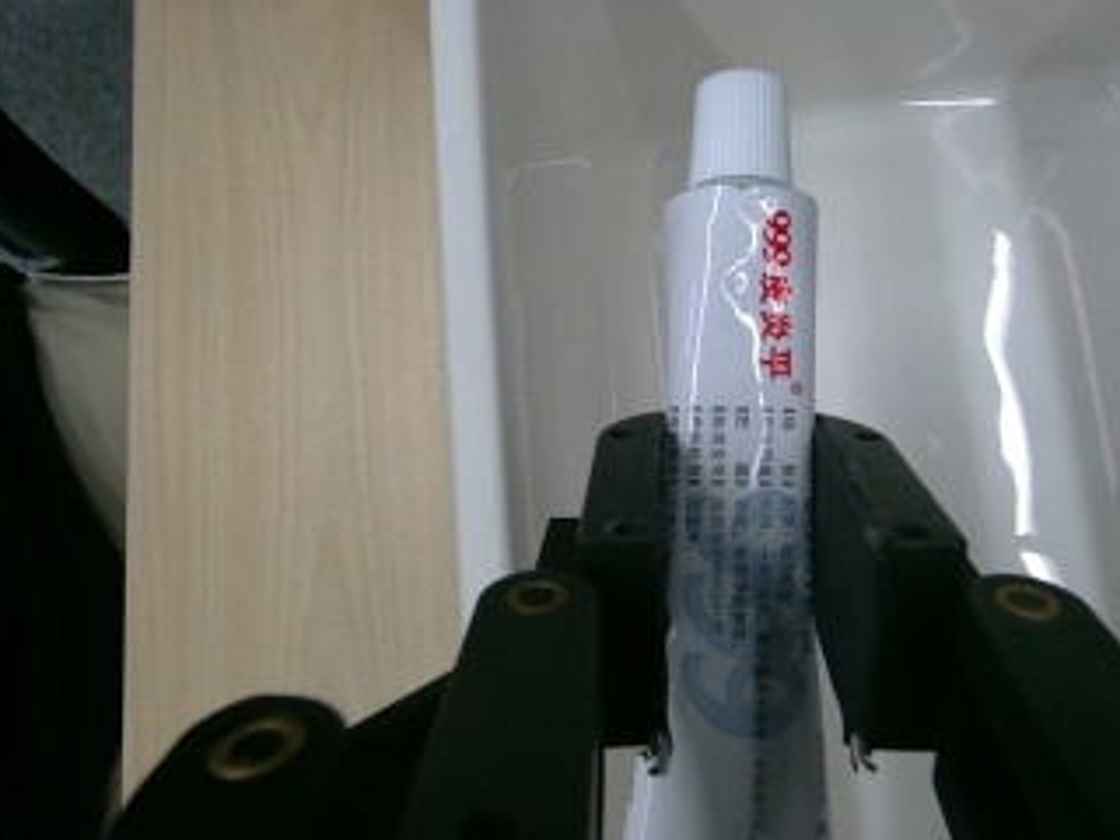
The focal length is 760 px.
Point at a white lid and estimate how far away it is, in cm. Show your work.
Position in the image: (740, 120)
Endpoints: (694, 127), (785, 127)
Size in the image = 785 - 694 = 91 px
Physical size ≈ 1.4 cm
Distance = focal length × physical size / size in the image = 760 × 1.4 / 91 = 11.7 cm
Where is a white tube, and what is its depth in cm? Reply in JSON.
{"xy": [740, 789], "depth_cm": 9.0}
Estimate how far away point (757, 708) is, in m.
0.091
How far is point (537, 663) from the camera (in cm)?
6.1
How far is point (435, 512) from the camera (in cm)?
23.7
